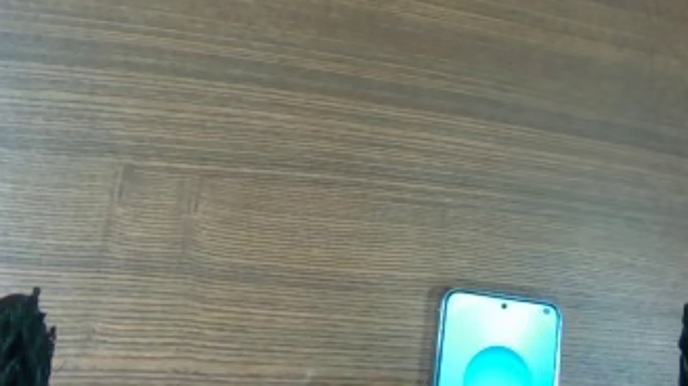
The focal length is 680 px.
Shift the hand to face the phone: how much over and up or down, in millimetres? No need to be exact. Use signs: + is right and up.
62, -209

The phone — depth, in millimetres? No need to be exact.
359

